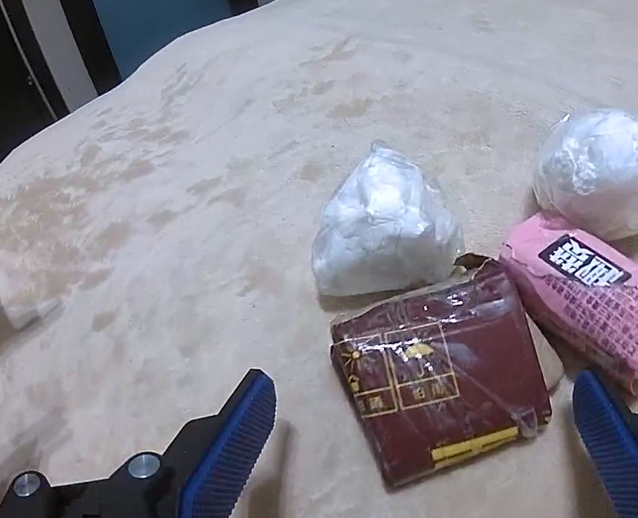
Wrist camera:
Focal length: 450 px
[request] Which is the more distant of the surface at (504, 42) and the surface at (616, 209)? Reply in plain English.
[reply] The surface at (504, 42), I'd say.
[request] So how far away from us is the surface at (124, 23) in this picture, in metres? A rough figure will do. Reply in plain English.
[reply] Somewhere near 1.28 meters.
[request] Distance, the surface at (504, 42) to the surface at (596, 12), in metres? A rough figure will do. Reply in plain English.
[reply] 0.13 meters
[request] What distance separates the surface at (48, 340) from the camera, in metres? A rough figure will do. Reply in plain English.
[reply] I'd say 0.20 meters.
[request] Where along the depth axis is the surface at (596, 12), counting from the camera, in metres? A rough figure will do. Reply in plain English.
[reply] Roughly 0.29 meters.
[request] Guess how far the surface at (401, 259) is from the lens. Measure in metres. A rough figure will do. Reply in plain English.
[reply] Somewhere near 0.14 meters.
